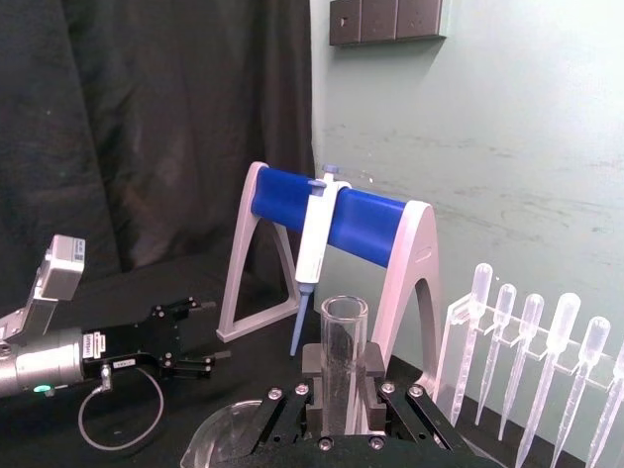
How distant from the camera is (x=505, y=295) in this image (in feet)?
1.099

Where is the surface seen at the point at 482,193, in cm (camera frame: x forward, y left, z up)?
(72.2, -31.7, 7.5)

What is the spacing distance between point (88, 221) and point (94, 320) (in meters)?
0.201

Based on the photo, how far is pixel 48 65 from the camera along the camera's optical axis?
631 millimetres

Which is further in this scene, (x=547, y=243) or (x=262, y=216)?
(x=547, y=243)

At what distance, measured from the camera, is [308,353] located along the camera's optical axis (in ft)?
0.495

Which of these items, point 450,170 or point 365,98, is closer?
point 450,170

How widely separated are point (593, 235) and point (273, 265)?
2.383ft

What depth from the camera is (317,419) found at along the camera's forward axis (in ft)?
0.447

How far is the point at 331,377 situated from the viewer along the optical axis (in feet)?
0.471

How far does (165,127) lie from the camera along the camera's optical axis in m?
0.781

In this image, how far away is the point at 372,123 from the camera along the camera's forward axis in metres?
0.857

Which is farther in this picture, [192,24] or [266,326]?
[192,24]

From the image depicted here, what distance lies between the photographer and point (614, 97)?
0.553 meters

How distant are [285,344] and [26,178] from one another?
0.526 metres

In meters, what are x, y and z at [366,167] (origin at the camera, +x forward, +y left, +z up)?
(0.900, -0.127, 0.153)

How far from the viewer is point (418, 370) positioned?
1.855 ft

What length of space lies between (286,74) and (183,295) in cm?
53.7

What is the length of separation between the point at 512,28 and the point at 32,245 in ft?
2.974

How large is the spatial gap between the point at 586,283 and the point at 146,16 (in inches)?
35.14

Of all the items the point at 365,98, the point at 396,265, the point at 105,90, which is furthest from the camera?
the point at 365,98

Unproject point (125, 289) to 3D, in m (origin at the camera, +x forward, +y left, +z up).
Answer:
(0.757, 0.364, -0.108)

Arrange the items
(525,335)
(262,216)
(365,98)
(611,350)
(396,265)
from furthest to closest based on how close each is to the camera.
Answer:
(365,98)
(611,350)
(262,216)
(396,265)
(525,335)
